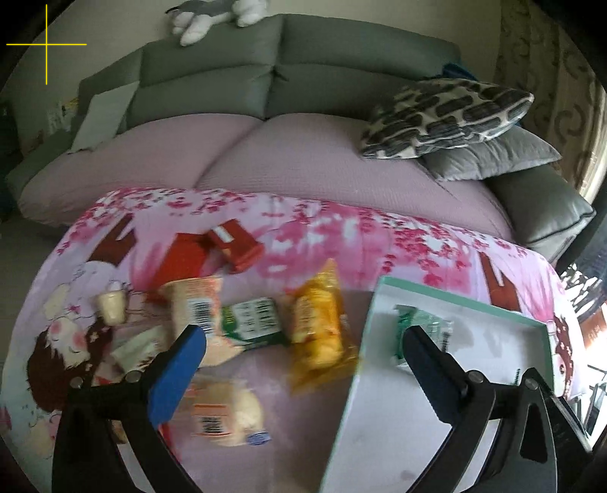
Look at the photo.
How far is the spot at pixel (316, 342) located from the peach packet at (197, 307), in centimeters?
About 9.9 cm.

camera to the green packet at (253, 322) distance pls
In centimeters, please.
Estimated at 20.6 cm.

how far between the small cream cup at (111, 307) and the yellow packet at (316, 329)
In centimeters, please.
Looks like 23.0 cm.

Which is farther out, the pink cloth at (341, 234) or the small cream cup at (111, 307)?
The more distant is the pink cloth.

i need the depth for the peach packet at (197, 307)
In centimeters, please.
Estimated at 17.2 cm.

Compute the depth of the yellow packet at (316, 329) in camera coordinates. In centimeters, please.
It's about 17.7 cm away.

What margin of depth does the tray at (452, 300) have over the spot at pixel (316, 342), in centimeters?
It's 5.4 cm deeper.

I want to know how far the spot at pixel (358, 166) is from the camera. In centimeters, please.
43.6 cm from the camera.

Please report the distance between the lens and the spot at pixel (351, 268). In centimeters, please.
Close to 27.9 cm.

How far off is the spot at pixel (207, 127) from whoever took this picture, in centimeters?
About 64.6 cm from the camera.

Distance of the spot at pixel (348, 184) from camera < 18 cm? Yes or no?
no

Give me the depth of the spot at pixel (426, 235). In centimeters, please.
The camera is 32.5 cm from the spot at pixel (426, 235).

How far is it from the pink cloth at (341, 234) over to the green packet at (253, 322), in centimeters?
Somewhere around 17.2 cm.

